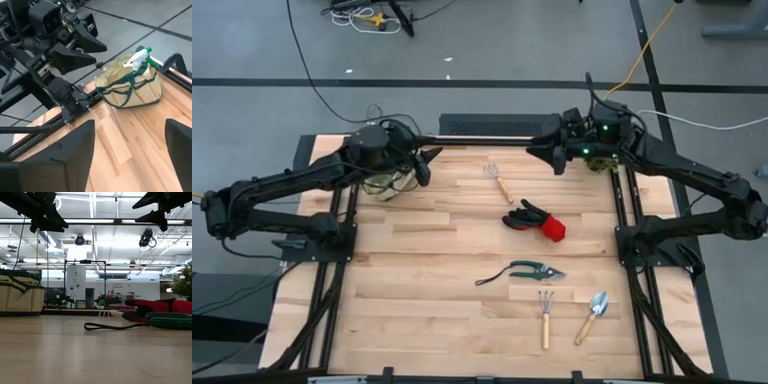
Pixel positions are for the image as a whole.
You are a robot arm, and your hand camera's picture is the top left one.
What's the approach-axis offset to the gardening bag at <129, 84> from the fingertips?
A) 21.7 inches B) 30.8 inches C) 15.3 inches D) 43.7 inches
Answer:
C
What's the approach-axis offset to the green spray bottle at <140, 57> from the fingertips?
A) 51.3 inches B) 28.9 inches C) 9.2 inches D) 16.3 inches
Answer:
D
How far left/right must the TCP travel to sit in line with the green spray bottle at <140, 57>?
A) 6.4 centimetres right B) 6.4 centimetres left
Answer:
A
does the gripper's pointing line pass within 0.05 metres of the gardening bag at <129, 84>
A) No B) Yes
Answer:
A
